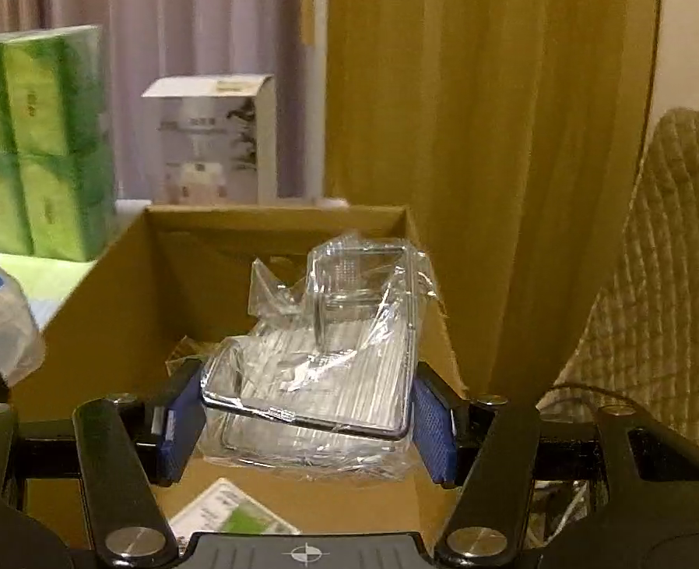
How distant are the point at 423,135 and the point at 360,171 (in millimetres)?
100

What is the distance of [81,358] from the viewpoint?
32.3cm

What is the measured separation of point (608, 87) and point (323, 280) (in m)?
0.79

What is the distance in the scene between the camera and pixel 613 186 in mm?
845

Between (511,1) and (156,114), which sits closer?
(156,114)

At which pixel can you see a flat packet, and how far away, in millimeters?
(228, 512), 291 millimeters

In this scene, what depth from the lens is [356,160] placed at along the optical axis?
2.589ft

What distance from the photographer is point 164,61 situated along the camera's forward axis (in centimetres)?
143.3

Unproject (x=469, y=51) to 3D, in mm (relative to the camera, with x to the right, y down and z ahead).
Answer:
(166, -309, 728)

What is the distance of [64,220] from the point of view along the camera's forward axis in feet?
1.95

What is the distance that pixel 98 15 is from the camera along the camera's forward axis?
1381 mm

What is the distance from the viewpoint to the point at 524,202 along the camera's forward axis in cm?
84.4

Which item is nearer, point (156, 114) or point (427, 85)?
point (156, 114)

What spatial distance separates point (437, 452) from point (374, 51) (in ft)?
2.28

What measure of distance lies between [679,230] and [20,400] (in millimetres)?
712

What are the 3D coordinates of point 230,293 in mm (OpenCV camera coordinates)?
(-98, 8, 474)

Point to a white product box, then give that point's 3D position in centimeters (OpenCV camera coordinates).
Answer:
(214,143), at (-14.7, -15.3, 61.2)

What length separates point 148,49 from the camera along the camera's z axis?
55.91 inches

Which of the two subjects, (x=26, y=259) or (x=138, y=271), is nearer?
(x=138, y=271)

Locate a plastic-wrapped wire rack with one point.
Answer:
[322,365]

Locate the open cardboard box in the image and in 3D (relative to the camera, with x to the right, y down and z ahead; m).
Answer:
(120,288), at (-0.160, 0.004, 0.387)
